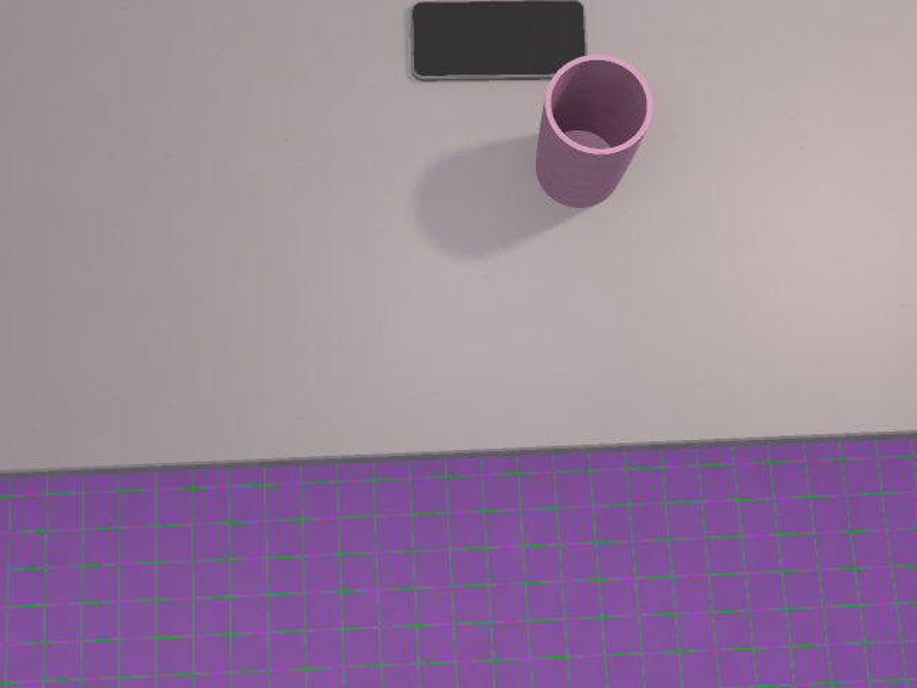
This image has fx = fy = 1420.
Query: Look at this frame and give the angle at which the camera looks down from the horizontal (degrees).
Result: 75°
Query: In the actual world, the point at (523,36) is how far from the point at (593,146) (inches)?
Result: 4 inches
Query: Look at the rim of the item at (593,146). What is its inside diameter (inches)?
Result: 3 inches
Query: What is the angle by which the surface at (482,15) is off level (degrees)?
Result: 0°
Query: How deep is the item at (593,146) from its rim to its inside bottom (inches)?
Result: 5 inches
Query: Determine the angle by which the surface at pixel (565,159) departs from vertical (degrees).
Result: 1°
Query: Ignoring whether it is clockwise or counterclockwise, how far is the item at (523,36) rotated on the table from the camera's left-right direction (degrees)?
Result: 2°
